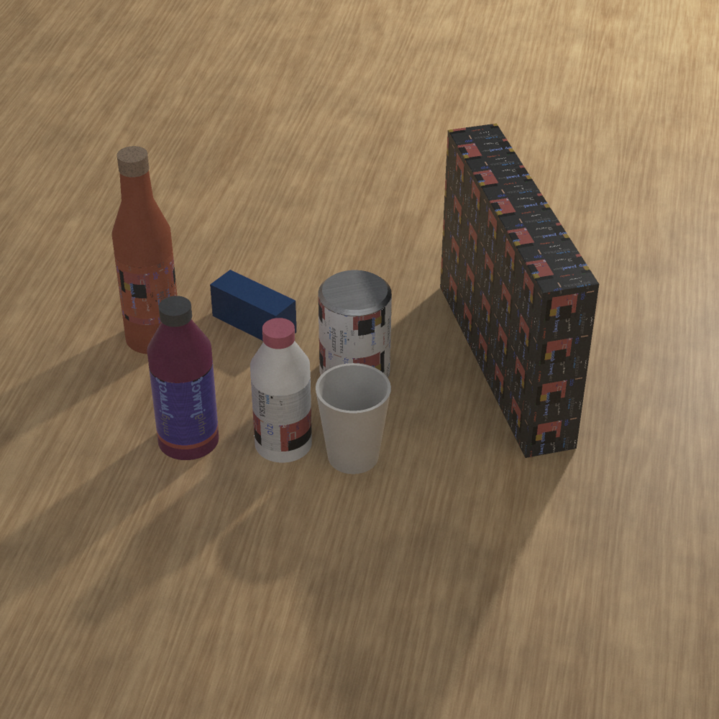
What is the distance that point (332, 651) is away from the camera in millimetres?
1239

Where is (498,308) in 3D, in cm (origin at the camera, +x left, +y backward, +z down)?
(-13.7, -142.5, -5.1)

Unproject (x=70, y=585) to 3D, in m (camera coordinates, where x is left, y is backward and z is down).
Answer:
(0.259, -1.294, 0.203)

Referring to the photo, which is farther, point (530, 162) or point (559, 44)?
point (559, 44)

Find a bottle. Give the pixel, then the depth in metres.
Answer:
[281,395], 1.358 metres

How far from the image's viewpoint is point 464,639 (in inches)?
49.17

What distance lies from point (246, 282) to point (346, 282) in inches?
6.08

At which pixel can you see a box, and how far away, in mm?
(516,289), 1359 mm

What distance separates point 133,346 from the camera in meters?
1.541

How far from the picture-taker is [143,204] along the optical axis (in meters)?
1.436

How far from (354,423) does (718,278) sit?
0.533m

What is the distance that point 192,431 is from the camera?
1.394 m

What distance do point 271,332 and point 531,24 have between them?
0.967m

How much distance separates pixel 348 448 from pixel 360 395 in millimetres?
60

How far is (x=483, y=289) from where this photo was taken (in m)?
1.465

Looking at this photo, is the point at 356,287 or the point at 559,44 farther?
the point at 559,44

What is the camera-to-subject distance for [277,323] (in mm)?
1346

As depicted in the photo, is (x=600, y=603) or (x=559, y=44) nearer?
(x=600, y=603)

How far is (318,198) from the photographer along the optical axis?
176.7 centimetres
